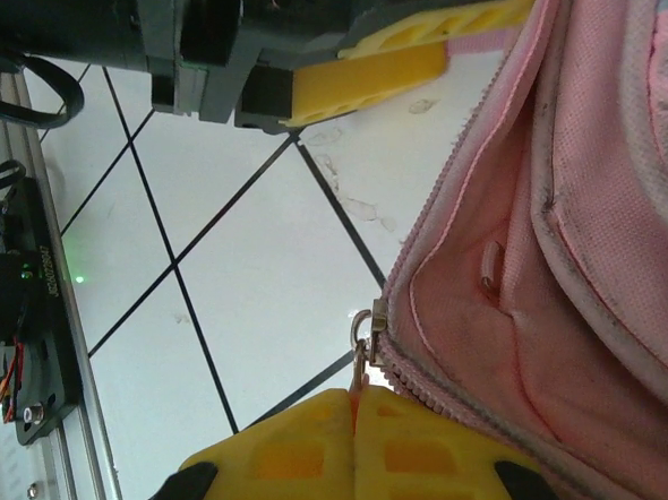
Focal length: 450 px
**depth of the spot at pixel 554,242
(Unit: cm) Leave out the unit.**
12.0

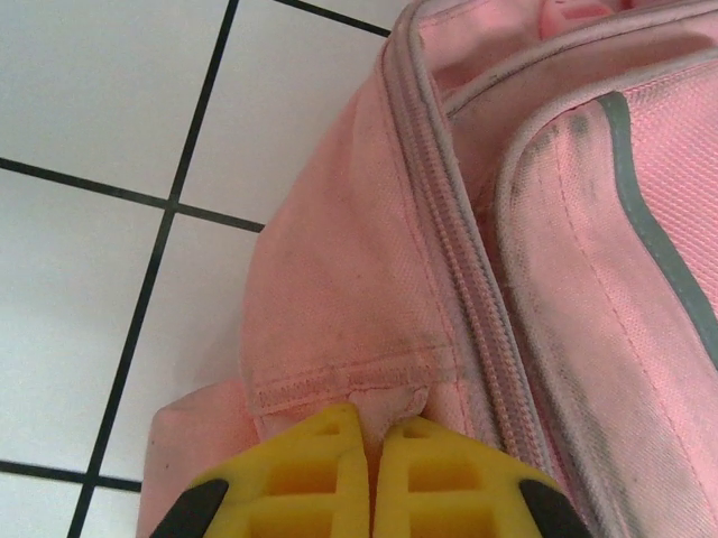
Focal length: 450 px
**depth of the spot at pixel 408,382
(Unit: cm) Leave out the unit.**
8.6

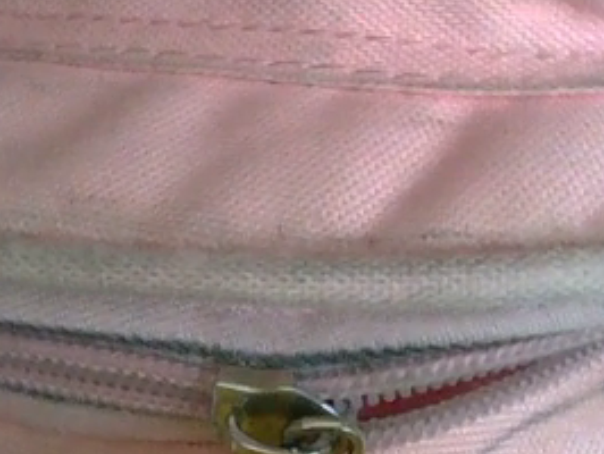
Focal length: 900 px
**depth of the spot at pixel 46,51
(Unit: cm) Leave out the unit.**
9.7

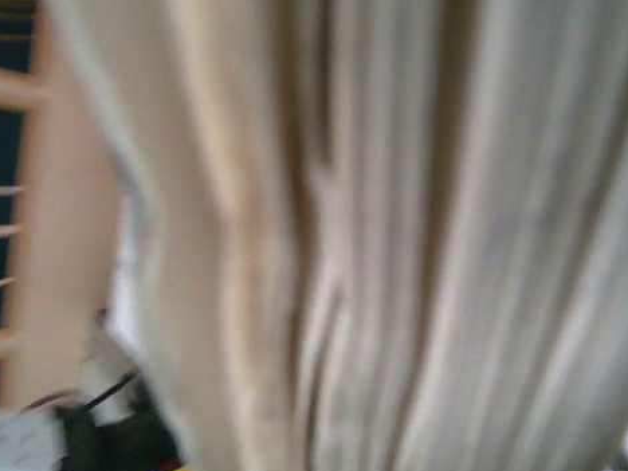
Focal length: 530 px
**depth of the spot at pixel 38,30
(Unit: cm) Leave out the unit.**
71.3

